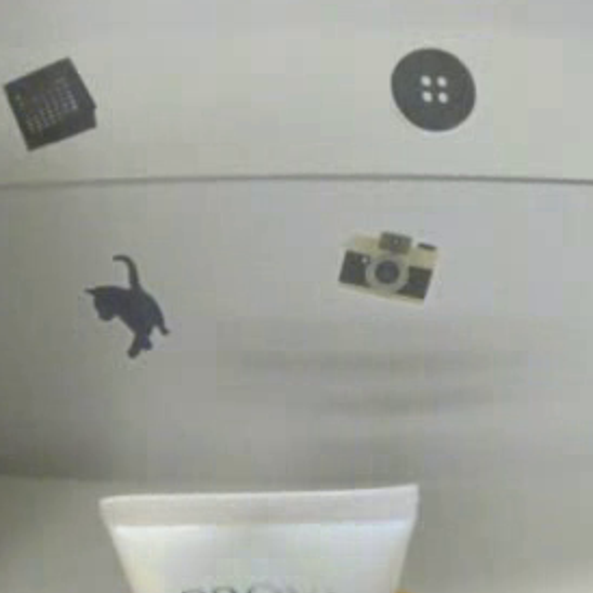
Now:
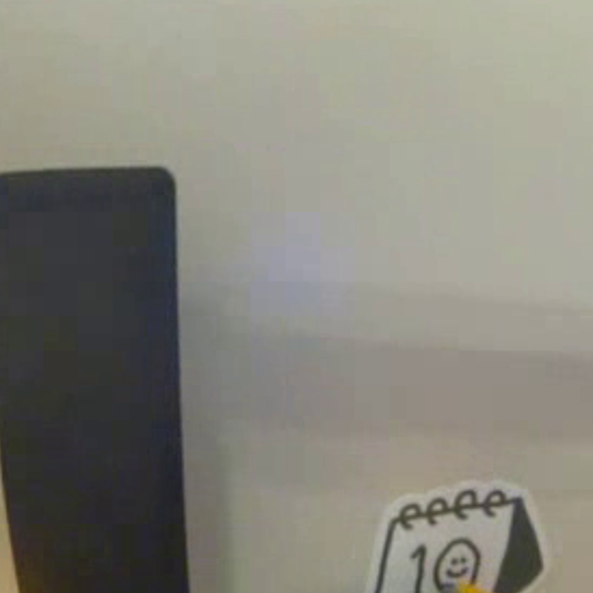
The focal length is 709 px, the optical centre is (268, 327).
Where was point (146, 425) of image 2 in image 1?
moved
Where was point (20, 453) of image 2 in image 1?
moved
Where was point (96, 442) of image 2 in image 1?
moved
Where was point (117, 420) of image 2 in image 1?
moved
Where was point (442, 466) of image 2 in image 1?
moved
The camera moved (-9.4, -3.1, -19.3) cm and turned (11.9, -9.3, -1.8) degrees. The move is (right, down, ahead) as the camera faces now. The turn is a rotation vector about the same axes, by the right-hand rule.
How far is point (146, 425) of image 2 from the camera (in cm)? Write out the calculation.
In image 1: it moved, so can't triangulate
Depth by eye: about 10.7 cm
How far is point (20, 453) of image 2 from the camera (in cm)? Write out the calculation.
In image 1: it moved, so can't triangulate
Depth by eye: about 10.5 cm
